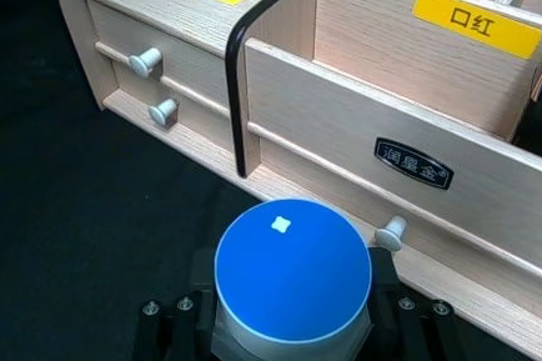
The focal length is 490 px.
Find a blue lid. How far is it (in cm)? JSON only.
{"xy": [292, 267], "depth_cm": 14.7}
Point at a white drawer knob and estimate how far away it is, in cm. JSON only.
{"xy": [142, 63], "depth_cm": 24.0}
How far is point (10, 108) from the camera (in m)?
0.307
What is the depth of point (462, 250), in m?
0.200
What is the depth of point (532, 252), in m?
0.171
